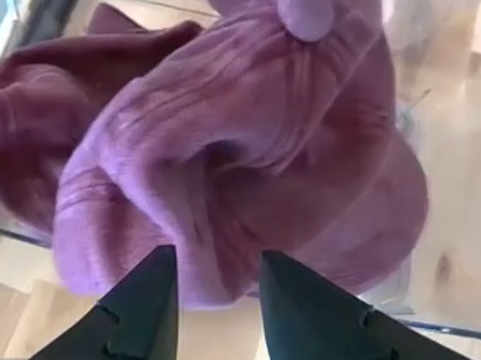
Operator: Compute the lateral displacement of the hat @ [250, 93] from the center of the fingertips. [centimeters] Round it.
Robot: right: 1 cm
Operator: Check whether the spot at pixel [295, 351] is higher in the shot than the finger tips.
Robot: no
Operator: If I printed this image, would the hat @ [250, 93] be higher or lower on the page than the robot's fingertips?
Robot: higher
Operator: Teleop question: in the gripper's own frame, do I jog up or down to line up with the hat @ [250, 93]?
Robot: up
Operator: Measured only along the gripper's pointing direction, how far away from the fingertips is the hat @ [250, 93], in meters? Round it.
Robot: approximately 0.05 m
